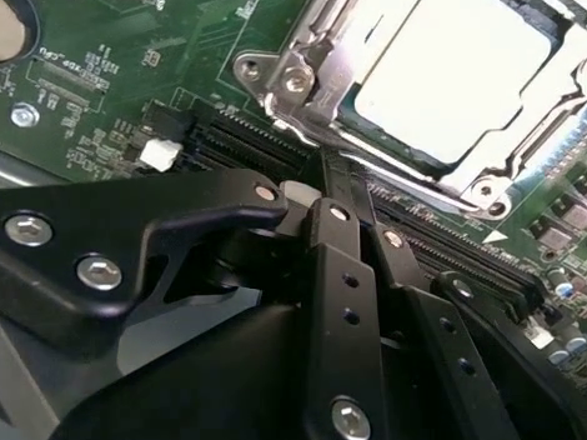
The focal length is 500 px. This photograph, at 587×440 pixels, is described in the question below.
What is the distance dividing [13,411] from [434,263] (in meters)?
0.142

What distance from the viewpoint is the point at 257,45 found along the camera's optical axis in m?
0.136

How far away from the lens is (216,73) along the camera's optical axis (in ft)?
0.461

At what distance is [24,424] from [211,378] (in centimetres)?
2.5

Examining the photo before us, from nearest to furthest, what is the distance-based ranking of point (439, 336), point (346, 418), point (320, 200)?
point (346, 418) → point (439, 336) → point (320, 200)

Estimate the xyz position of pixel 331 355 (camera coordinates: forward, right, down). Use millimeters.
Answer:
(72, 6, 20)

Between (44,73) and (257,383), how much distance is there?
0.116 m

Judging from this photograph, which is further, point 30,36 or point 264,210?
point 30,36

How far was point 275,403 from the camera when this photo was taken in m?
0.070

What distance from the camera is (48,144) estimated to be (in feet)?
0.502

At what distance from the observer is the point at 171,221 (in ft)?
0.288

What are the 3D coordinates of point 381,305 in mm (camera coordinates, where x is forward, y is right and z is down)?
(105, 19, 18)

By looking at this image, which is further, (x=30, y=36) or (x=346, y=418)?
(x=30, y=36)

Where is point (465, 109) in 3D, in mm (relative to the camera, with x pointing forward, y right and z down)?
(138, 48, -31)

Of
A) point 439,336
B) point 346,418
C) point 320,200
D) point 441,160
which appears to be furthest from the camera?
point 441,160

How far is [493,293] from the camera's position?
18.5cm

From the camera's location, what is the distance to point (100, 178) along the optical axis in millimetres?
160

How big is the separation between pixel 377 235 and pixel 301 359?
5.4 centimetres

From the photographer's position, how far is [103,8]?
0.428 feet

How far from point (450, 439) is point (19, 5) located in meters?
0.140

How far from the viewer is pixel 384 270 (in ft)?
0.361

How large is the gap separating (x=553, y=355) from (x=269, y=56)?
16.1 centimetres
